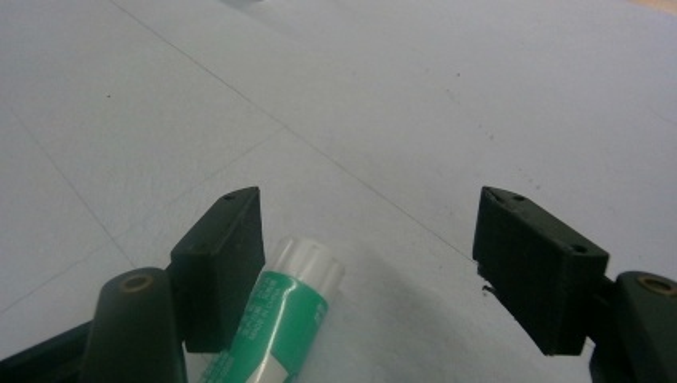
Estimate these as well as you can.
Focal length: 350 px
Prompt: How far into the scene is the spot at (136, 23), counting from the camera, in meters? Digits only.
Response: 0.237

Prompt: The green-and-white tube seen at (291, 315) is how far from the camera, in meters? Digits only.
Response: 0.103

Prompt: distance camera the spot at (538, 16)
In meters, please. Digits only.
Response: 0.267

